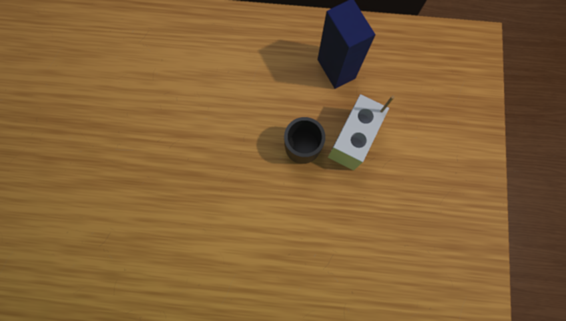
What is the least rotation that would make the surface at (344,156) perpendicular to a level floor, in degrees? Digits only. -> 1
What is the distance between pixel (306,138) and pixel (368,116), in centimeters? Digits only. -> 10
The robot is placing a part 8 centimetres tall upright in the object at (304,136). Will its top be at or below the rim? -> no
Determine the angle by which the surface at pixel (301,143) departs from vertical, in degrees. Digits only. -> 90
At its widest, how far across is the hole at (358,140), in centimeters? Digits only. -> 2
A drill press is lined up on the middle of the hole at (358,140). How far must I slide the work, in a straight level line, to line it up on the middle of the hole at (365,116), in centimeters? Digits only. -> 3
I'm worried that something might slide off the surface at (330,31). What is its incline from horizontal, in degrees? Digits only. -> 90
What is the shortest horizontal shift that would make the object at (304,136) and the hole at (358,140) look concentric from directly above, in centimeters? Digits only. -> 7
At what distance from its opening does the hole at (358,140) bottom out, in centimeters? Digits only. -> 3
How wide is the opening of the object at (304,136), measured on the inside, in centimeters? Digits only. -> 5
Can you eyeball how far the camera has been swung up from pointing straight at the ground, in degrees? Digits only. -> 12
